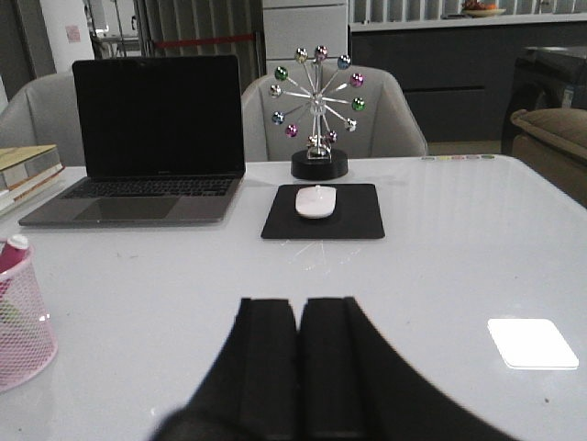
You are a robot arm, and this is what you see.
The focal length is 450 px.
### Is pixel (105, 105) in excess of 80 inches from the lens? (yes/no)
no

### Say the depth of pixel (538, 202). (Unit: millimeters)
661

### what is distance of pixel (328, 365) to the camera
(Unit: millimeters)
92

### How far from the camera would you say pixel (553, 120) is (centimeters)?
140.7

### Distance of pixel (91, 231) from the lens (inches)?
25.4

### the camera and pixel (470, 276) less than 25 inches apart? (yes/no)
yes

